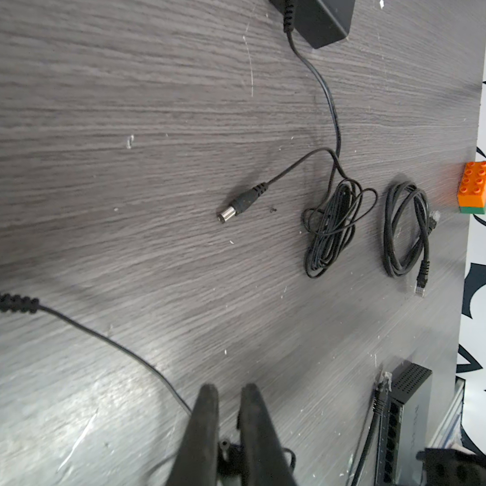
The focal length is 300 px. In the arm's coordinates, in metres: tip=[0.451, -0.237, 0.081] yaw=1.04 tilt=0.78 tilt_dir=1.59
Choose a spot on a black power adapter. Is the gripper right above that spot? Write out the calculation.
Black power adapter: at (321, 21)
Where the gripper would land: (136, 336)
Error right in the picture ≈ 0.108 m
Error up in the picture ≈ 0.161 m
Picture right, in the arm's axes = (cos(yaw), sin(yaw)) = (cos(1.04), sin(1.04)) = (0.506, 0.862)
Picture up, in the arm's axes = (-sin(yaw), cos(yaw)) = (-0.862, 0.506)
Move = error right * picture right + error up * picture up = 0.108 * (0.506, 0.862) + 0.161 * (-0.862, 0.506) = (-0.084, 0.175) m
Target = tip + move = (0.451, -0.237) + (-0.084, 0.175) = (0.367, -0.062) m
Distance to move = sqrt((-0.084)^2 + 0.175^2) = 0.194 m
Lined up (within 0.02 m)? 0.194 >= 0.02, so no
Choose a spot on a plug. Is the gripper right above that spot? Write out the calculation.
Plug: at (247, 197)
Where the gripper would land: (136, 336)
Error right in the picture ≈ 0.062 m
Error up in the picture ≈ 0.063 m
Picture right, in the arm's axes = (cos(yaw), sin(yaw)) = (cos(1.04), sin(1.04)) = (0.506, 0.862)
Picture up, in the arm's axes = (-sin(yaw), cos(yaw)) = (-0.862, 0.506)
Move = error right * picture right + error up * picture up = 0.062 * (0.506, 0.862) + 0.063 * (-0.862, 0.506) = (-0.023, 0.085) m
Target = tip + move = (0.451, -0.237) + (-0.023, 0.085) = (0.428, -0.152) m
Distance to move = sqrt((-0.023)^2 + 0.085^2) = 0.088 m
Lined up (within 0.02 m)? 0.088 >= 0.02, so no
